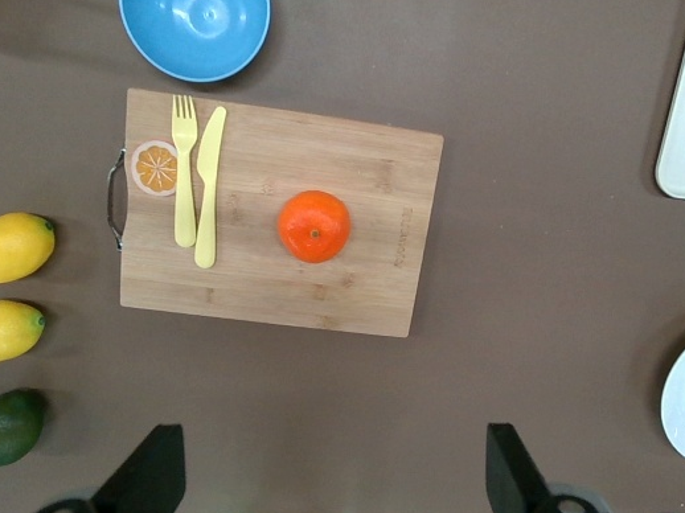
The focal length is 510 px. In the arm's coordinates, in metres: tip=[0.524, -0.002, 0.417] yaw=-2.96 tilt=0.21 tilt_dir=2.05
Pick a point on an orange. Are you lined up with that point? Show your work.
Orange: at (314, 222)
Going straight down, the gripper lands at: (335, 197)
Offset right in the image ≈ -0.022 m
Offset up in the image ≈ -0.018 m
Image right, in the arm's axes = (cos(yaw), sin(yaw)) = (cos(-2.96), sin(-2.96)) = (-0.984, -0.181)
Image up, in the arm's axes = (-sin(yaw), cos(yaw)) = (0.181, -0.984)
Move = offset right × image right + offset up × image up = -0.022 × (-0.984, -0.181) + (-0.018) × (0.181, -0.984) = (0.018, 0.022) m
Target = tip + move = (0.524, -0.002) + (0.018, 0.022) = (0.542, 0.020) m
Length of the move = √(0.018² + 0.022²) = 0.028 m
Lined up (within 0.02 m)? 0.028 ≥ 0.02, so no
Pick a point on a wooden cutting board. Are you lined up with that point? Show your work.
Wooden cutting board: at (278, 152)
Going straight down, the gripper lands at: (335, 197)
Offset right in the image ≈ -0.058 m
Offset up in the image ≈ 0.045 m
Image right, in the arm's axes = (cos(yaw), sin(yaw)) = (cos(-2.96), sin(-2.96)) = (-0.984, -0.181)
Image up, in the arm's axes = (-sin(yaw), cos(yaw)) = (0.181, -0.984)
Move = offset right × image right + offset up × image up = -0.058 × (-0.984, -0.181) + 0.045 × (0.181, -0.984) = (0.065, -0.034) m
Target = tip + move = (0.524, -0.002) + (0.065, -0.034) = (0.589, -0.036) m
Length of the move = √(0.065² + (-0.034)²) = 0.073 m
Lined up (within 0.02 m)? 0.073 ≥ 0.02, so no
